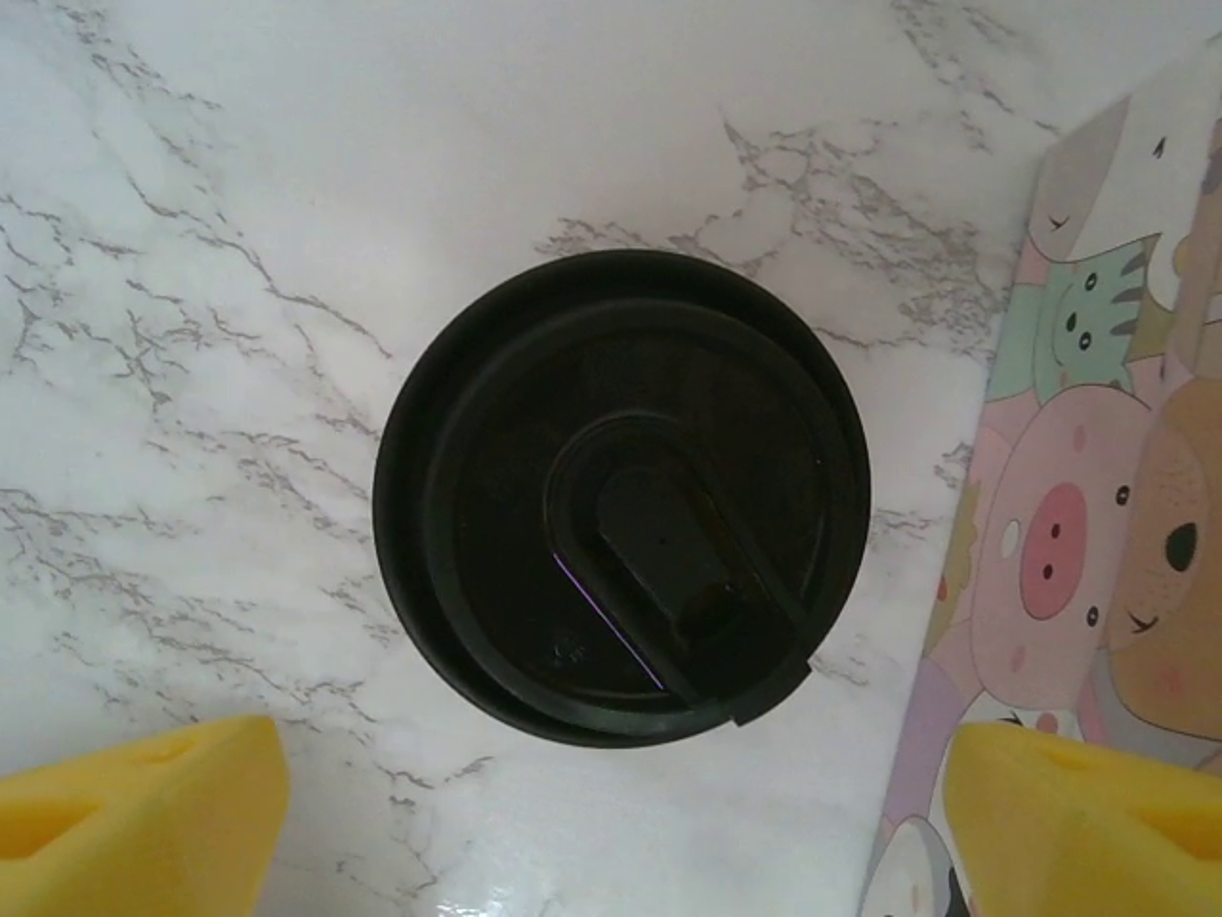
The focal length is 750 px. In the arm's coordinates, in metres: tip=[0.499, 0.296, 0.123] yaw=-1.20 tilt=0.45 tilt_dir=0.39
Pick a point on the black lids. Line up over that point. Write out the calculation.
Black lids: pixel (621, 493)
Going straight down, the gripper lands at: (619, 674)
Gap right in the image ≈ 0.001 m
Gap up in the image ≈ 0.032 m
Image right, in the arm's axes = (cos(yaw), sin(yaw)) = (cos(-1.20), sin(-1.20)) = (0.362, -0.932)
Image up, in the arm's axes = (-sin(yaw), cos(yaw)) = (0.932, 0.362)
Move = gap right × image right + gap up × image up = 0.001 × (0.362, -0.932) + 0.032 × (0.932, 0.362) = (0.030, 0.011) m
New position = tip + move = (0.499, 0.296) + (0.030, 0.011) = (0.529, 0.307) m
Length of the move = √(0.030² + 0.011²) = 0.032 m
Lined up before moving (within 0.02 m)? 0.032 ≥ 0.02, so no
